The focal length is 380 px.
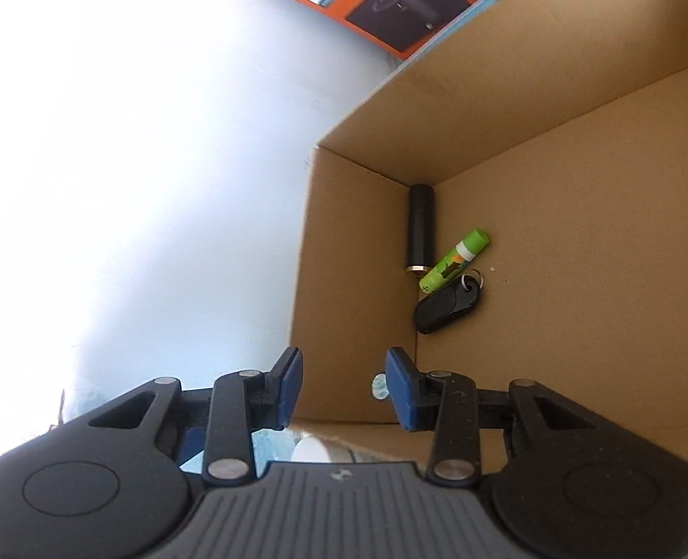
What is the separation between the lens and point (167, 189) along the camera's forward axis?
81.7cm

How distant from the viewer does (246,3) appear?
1004 mm

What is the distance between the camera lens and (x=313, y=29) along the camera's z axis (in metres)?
1.14

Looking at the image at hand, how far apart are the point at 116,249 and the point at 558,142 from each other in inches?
32.37

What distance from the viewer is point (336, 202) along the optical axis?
0.959ft

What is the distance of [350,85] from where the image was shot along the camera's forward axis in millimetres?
1184

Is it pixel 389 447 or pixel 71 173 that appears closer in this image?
pixel 389 447

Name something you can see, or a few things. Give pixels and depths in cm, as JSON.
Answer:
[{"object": "black cylinder", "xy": [420, 228], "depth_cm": 31.3}, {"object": "black key fob", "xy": [447, 306], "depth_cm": 27.2}, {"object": "box", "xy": [593, 133], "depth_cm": 20.3}, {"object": "green stick", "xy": [454, 260], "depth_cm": 27.5}]

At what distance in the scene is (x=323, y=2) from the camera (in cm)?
102.2

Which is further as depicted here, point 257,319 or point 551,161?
point 257,319

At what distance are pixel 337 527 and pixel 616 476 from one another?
48 millimetres

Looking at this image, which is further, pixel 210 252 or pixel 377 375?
pixel 210 252

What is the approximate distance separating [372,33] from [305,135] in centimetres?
50.5

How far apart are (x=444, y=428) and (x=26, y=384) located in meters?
0.87

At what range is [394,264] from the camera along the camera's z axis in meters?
0.31

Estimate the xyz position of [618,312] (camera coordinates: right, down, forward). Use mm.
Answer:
(154, 20, 175)

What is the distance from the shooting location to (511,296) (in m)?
0.24

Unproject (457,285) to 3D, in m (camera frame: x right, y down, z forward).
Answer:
(0.082, 0.004, 0.270)
